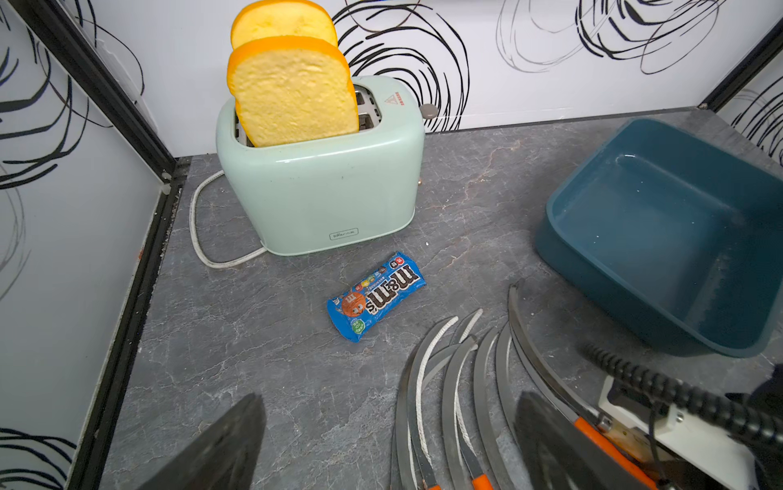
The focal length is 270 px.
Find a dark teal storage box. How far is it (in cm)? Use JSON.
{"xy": [662, 228], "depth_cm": 43.1}
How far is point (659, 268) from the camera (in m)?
0.395
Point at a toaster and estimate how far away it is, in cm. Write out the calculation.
Pixel: (327, 192)
Opposite edges: (228, 182), (422, 149)
Size in pixels = √((422 - 228)² + (182 - 149)²) = 197 px
Real size ≈ 20.6 cm
Distance from the camera = focal length × real size / size in pixels = 270 × 20.6 / 197 = 28.2 cm
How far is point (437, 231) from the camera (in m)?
0.422
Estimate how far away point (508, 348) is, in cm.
33.6
